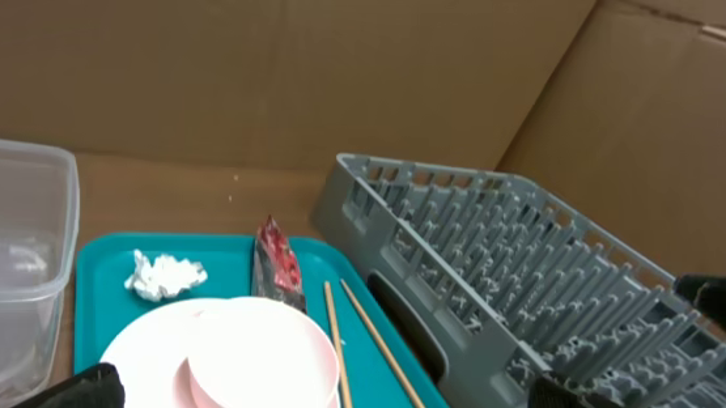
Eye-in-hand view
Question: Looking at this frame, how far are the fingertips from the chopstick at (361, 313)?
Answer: 39.3 cm.

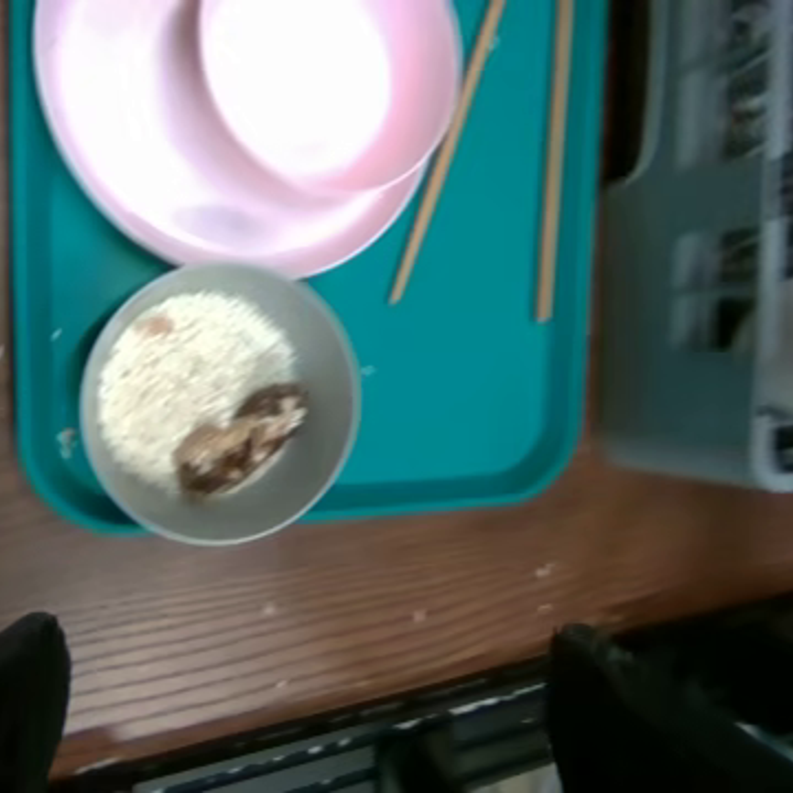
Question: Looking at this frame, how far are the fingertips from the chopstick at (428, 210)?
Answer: 31.2 cm.

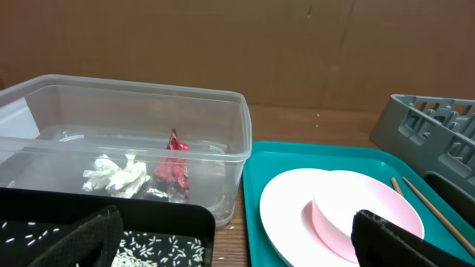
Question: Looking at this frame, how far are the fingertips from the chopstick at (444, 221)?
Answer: 38.3 cm.

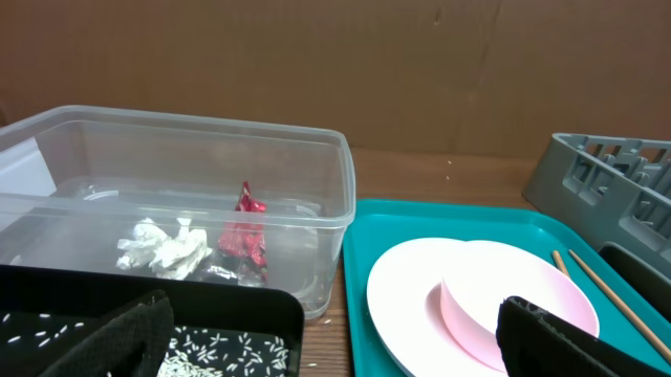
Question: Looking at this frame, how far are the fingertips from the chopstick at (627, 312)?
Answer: 38.3 cm.

